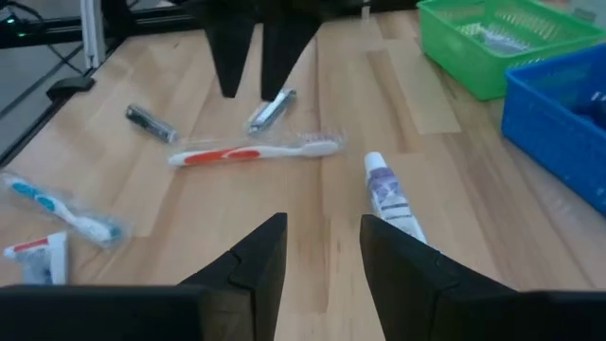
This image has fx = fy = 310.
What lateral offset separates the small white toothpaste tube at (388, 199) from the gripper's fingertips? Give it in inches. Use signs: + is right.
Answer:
2.1
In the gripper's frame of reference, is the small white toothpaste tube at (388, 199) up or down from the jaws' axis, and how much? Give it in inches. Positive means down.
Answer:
1.6
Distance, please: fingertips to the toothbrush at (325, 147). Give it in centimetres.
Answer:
17.1
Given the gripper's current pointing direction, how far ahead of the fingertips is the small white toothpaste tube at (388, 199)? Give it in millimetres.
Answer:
104
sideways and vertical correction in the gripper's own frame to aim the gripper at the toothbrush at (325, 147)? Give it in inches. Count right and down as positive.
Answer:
[0.4, 0.8]
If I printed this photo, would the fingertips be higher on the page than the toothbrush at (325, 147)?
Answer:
no
